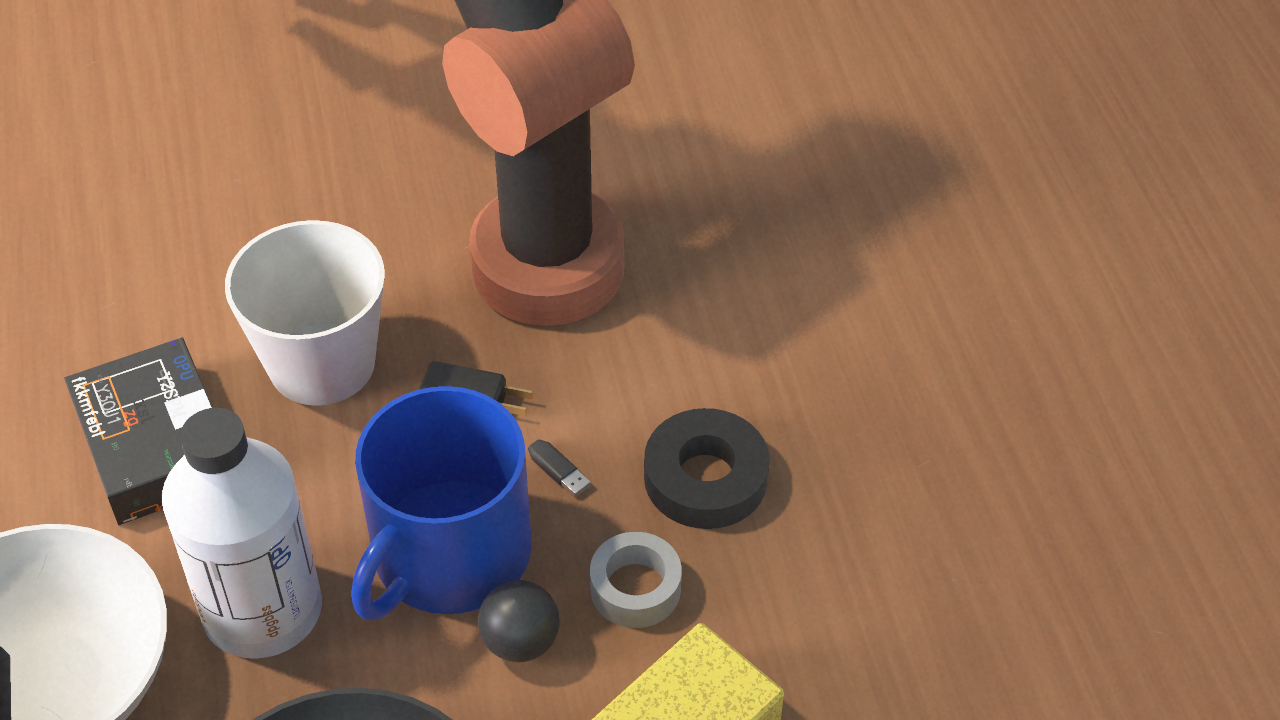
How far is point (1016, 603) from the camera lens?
3.326 ft

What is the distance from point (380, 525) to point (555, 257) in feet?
0.743

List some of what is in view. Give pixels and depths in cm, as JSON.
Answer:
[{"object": "plug", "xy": [558, 467], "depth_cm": 105.9}]

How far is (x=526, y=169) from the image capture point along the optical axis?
3.469 ft

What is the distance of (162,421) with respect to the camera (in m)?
1.052

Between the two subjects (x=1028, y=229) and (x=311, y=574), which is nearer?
(x=311, y=574)

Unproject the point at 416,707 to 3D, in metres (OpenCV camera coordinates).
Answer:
(-0.111, 0.173, 0.928)

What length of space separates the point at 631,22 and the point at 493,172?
173 millimetres

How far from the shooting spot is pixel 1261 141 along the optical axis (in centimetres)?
124.1

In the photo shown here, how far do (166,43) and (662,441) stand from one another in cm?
49.4

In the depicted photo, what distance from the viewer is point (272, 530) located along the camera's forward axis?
3.001 ft

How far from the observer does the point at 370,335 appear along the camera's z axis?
106.8 cm

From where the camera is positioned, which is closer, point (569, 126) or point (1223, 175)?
point (569, 126)

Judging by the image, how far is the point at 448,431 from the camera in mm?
1021

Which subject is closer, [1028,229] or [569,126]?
[569,126]

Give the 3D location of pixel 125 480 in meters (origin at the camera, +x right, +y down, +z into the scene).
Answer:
(-0.283, 0.066, 1.026)

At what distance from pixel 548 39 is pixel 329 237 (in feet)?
0.620

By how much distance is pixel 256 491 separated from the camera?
2.969 ft
